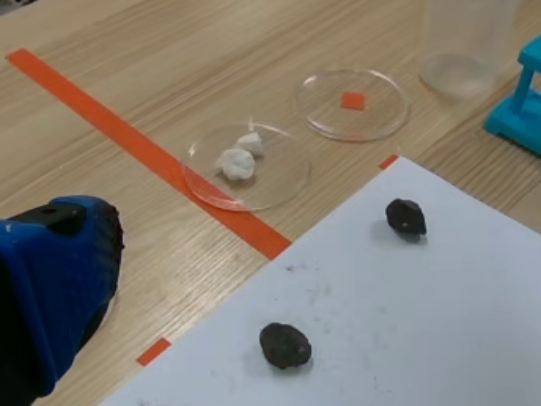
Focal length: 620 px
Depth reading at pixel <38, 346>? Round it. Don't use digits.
ten centimetres
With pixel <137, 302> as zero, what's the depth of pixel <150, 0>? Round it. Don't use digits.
twenty-five centimetres
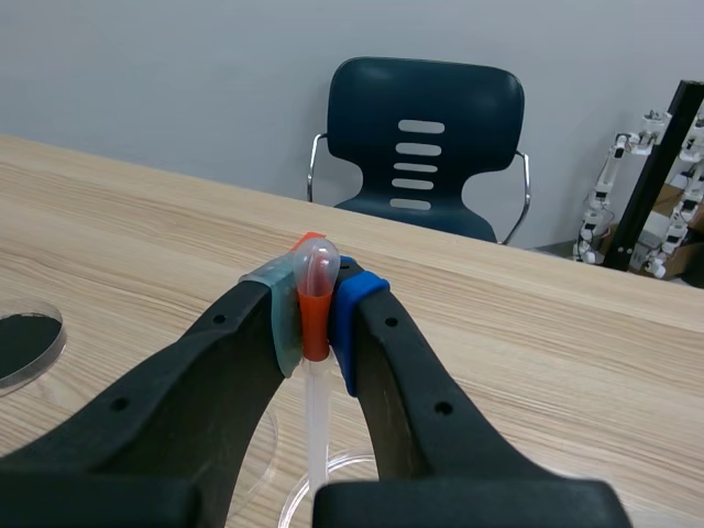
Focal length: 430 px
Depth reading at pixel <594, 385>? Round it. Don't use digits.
thirty centimetres
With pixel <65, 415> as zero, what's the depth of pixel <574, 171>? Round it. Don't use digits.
one hundred twenty-six centimetres
